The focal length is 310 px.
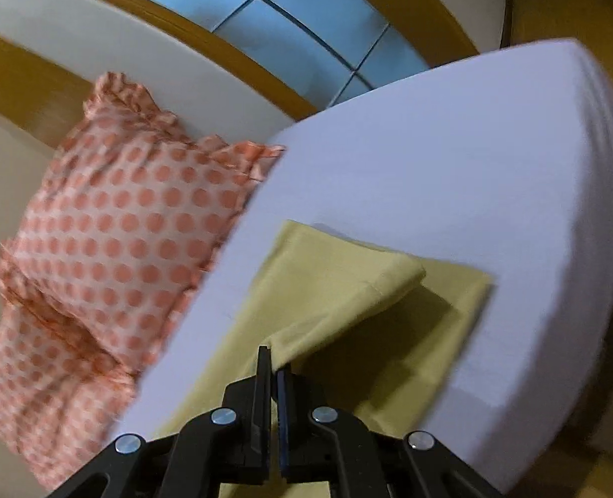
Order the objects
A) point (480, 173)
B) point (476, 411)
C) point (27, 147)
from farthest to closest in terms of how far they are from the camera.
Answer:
point (27, 147)
point (480, 173)
point (476, 411)

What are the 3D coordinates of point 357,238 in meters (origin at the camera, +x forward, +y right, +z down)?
(0.202, 0.033, -0.007)

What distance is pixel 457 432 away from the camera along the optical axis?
86mm

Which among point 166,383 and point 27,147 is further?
point 27,147

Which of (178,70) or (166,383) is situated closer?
(166,383)

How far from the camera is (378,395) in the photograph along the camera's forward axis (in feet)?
0.396

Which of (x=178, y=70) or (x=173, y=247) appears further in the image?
(x=178, y=70)

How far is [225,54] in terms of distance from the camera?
1.947ft

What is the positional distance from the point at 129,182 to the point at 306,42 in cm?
97.1

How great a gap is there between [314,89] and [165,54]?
0.656 meters

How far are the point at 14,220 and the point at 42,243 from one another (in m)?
0.192

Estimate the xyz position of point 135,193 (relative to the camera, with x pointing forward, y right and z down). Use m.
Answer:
(0.402, -0.248, -0.088)

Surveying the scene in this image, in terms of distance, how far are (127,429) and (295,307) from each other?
38.2 cm

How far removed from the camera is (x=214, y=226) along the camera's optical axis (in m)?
0.432

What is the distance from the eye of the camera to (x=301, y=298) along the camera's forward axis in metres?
0.204

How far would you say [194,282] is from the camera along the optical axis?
0.428m

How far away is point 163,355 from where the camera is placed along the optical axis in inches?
15.43

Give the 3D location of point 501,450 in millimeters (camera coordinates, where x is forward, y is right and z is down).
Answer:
(70, 67, 63)

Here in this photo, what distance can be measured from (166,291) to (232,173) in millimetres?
205

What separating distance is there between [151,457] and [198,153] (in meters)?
0.469

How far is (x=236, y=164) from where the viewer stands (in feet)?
1.576

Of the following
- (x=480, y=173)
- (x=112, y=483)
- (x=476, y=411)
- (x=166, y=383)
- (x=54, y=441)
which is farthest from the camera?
(x=54, y=441)

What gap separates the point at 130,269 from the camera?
15.40 inches
